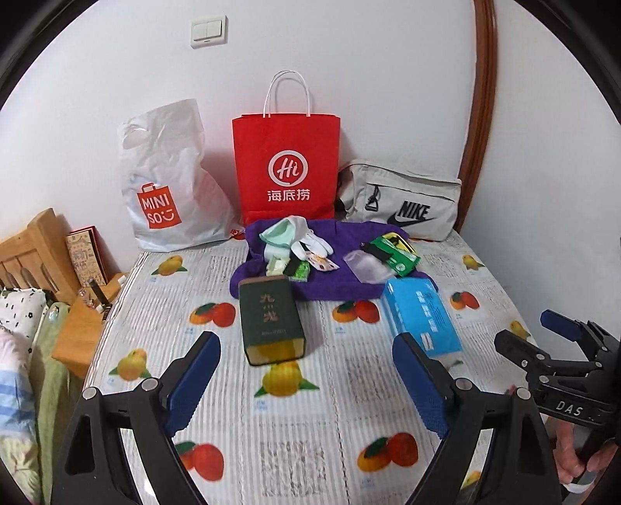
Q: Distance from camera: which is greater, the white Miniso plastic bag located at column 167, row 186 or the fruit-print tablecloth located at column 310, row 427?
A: white Miniso plastic bag
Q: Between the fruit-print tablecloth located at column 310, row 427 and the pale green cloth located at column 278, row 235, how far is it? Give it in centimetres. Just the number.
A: 35.2
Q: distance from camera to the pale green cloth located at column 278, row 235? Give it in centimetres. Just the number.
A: 47.4
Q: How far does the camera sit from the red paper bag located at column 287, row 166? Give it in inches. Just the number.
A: 19.0
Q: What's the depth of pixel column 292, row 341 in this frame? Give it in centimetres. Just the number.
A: 29.4
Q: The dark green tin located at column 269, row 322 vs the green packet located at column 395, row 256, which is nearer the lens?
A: dark green tin
